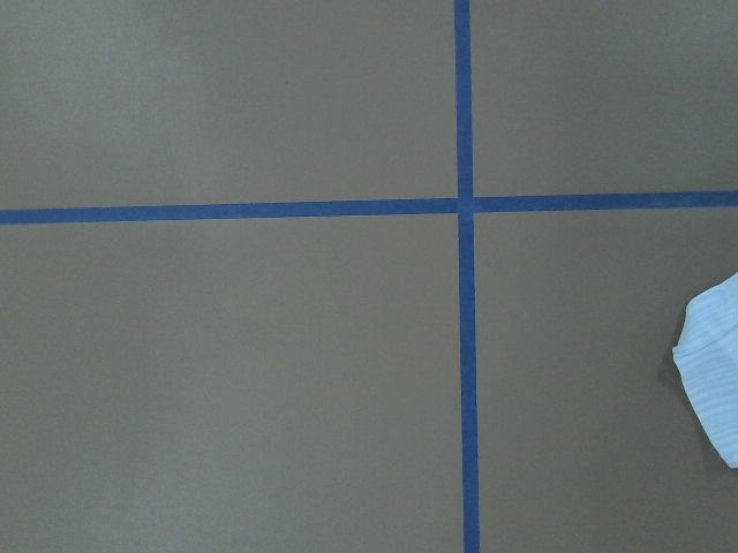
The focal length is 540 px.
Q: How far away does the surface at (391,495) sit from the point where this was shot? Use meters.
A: 0.346 meters.
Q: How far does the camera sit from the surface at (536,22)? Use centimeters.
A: 34.5 centimeters.
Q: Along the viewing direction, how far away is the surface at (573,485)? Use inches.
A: 13.3 inches.
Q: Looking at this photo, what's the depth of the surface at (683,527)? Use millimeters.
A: 331 millimeters.
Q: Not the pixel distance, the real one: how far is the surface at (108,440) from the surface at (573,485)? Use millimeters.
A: 306 millimeters.
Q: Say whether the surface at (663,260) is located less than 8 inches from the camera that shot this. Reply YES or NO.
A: NO.
